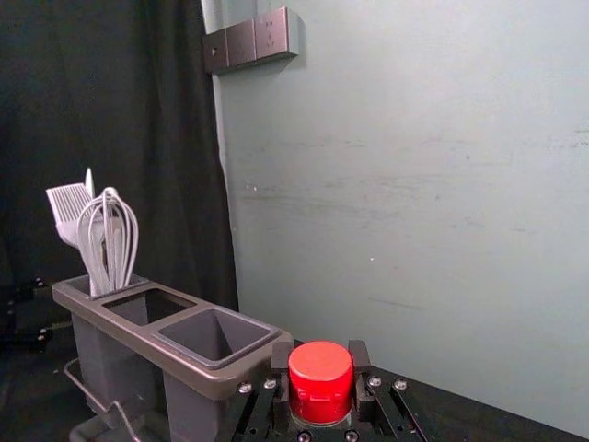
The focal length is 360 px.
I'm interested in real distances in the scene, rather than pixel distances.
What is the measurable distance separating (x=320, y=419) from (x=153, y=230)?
851mm

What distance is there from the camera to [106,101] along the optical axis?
2.600 feet

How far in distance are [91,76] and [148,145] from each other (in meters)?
0.180

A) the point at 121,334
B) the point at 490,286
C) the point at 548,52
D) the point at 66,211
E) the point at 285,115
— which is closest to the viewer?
the point at 121,334

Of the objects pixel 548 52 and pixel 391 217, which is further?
pixel 391 217

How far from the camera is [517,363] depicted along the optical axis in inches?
24.55

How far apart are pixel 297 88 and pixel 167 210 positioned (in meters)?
0.440

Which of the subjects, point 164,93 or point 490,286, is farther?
point 164,93

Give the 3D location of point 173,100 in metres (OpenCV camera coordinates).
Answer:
(-0.291, -0.293, 0.873)

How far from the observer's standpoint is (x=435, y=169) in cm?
64.7

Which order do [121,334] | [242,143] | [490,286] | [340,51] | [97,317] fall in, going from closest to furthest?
[121,334], [97,317], [490,286], [340,51], [242,143]

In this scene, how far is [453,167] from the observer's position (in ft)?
2.059

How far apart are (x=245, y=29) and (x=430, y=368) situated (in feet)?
2.653

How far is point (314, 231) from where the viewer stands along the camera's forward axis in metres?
0.831

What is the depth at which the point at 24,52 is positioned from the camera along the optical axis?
0.694 metres

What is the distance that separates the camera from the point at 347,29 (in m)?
0.692

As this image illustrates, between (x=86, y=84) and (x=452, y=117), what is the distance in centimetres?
73.5

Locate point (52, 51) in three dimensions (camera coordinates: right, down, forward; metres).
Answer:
(-0.483, -0.343, 0.720)

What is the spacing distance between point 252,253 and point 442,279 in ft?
1.579

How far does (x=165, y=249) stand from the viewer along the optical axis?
3.058 ft

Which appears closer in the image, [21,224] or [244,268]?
[21,224]

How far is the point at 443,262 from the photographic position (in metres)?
0.669

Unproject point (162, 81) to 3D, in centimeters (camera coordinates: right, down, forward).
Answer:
(-31.2, -33.4, 85.6)
